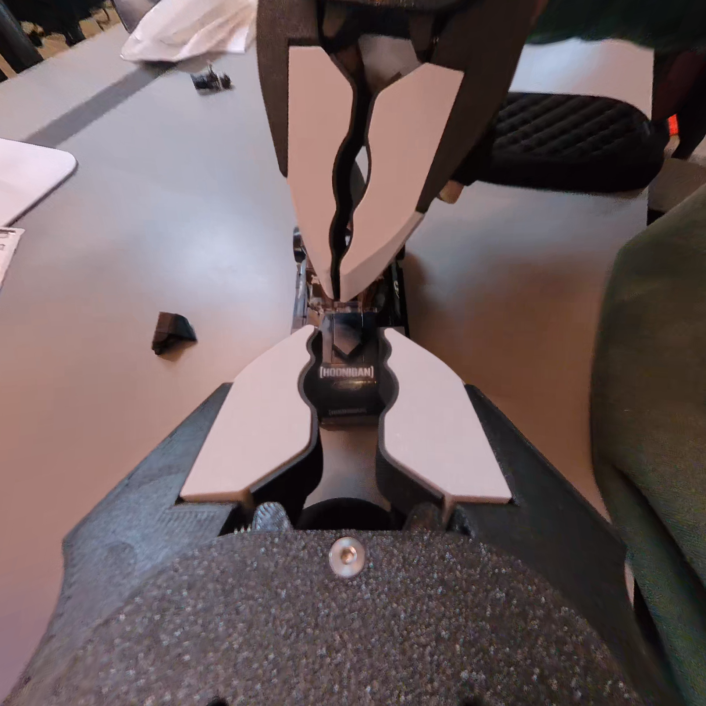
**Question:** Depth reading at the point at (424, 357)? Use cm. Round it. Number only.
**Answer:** 11

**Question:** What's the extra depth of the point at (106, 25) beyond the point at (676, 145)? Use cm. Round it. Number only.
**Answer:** 113

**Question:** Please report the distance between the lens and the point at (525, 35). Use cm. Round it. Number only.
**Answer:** 8

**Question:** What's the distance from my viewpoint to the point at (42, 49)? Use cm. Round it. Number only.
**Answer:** 173

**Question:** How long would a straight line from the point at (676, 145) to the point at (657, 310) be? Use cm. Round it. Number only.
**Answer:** 83

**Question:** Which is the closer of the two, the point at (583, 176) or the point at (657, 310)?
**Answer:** point at (657, 310)

